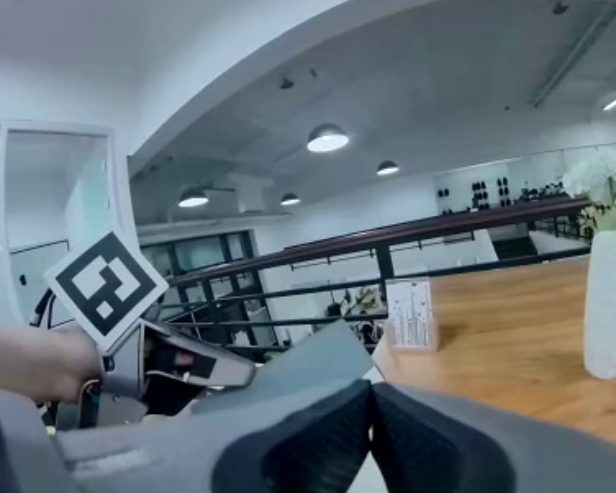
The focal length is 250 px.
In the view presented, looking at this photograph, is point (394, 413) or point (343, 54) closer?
point (394, 413)

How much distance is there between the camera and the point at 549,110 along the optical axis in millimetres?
3447

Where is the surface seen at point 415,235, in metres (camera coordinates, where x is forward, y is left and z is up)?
(1.007, -0.461, 0.054)

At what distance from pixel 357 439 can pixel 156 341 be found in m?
0.17

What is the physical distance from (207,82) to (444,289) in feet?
6.15

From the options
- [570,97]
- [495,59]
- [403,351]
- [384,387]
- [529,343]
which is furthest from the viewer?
[570,97]

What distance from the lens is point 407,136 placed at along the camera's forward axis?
203.39 inches

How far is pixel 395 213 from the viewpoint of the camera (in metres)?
5.86

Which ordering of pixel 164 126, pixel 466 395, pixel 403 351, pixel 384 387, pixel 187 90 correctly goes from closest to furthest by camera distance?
pixel 384 387
pixel 466 395
pixel 403 351
pixel 187 90
pixel 164 126

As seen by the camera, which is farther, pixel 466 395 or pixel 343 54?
pixel 343 54

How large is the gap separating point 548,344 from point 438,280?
21.92 inches

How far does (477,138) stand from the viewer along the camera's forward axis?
4.52 meters

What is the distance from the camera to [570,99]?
3068 mm

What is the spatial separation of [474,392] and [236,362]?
32.1 centimetres

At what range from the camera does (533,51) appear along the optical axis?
224.8 centimetres

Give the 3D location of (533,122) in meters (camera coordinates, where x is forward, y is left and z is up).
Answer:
(3.753, -4.764, 2.903)

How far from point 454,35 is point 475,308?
3679 mm

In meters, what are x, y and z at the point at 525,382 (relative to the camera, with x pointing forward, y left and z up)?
(0.238, -0.300, -0.197)

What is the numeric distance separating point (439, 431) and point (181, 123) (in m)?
2.37

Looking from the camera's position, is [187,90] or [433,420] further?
[187,90]

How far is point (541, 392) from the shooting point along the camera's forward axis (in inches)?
8.13

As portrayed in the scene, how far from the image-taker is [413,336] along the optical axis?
1.450 ft

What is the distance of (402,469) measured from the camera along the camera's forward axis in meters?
0.07
